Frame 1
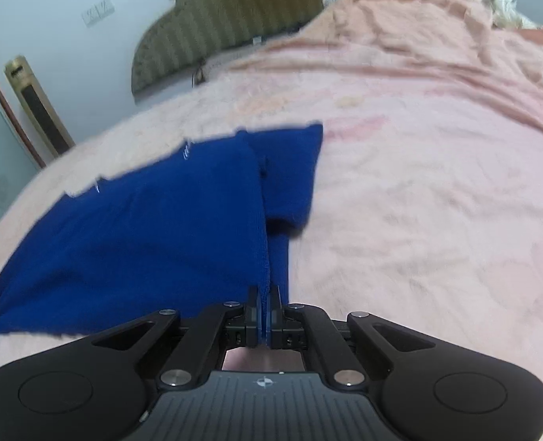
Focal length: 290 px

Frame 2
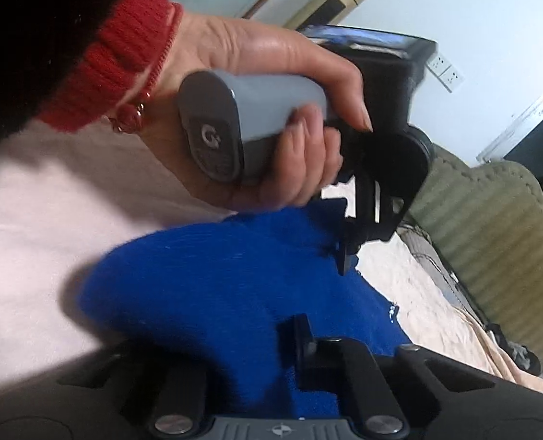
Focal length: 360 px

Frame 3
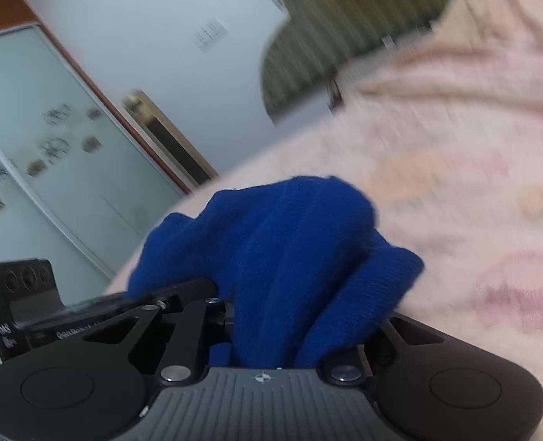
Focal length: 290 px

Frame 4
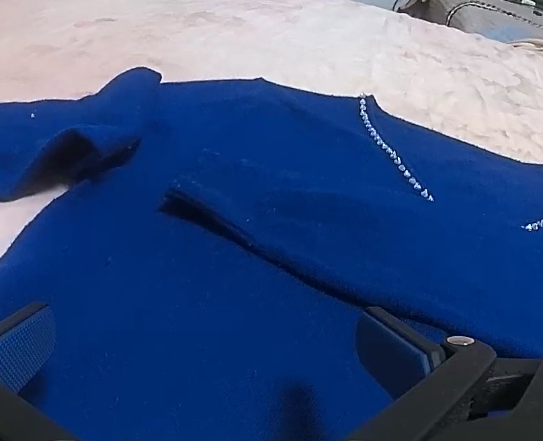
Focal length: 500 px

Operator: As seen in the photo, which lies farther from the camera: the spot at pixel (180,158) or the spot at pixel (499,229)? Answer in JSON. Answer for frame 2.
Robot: {"estimate": "spot at pixel (499,229)"}
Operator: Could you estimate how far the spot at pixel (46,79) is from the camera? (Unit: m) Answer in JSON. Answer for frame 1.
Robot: {"estimate_m": 1.100}
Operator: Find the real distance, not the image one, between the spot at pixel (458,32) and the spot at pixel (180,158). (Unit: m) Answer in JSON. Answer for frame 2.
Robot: {"estimate_m": 1.514}
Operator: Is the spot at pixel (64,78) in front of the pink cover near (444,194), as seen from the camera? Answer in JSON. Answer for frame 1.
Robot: {"estimate": false}
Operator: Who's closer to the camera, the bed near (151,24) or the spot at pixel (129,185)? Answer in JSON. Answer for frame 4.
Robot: {"estimate": "spot at pixel (129,185)"}
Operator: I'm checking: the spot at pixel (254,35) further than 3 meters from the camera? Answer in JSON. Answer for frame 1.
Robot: {"estimate": false}
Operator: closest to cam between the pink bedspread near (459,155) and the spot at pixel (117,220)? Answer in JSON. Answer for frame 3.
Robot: {"estimate": "pink bedspread near (459,155)"}
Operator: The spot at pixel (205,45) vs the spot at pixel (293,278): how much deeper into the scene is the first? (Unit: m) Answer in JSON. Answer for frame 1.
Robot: {"estimate_m": 1.076}
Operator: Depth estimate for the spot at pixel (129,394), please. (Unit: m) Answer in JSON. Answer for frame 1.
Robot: {"estimate_m": 0.047}
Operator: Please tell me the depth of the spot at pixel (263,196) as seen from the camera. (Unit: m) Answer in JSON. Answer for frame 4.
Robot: {"estimate_m": 0.280}
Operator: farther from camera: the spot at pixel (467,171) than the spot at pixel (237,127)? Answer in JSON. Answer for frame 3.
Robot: {"estimate": false}
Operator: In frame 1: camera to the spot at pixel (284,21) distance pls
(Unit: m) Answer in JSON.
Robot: {"estimate_m": 1.279}
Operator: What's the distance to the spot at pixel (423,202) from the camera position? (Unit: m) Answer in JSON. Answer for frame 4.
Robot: {"estimate_m": 0.300}
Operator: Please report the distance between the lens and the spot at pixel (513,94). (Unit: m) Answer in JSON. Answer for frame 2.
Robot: {"estimate_m": 1.184}
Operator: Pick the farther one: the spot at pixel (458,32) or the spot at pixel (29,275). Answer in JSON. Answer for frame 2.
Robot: {"estimate": "spot at pixel (458,32)"}
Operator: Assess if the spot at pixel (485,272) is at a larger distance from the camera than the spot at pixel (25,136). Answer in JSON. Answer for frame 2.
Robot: {"estimate": true}
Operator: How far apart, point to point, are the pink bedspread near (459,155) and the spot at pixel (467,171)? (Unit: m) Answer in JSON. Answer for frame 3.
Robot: {"estimate_m": 0.026}
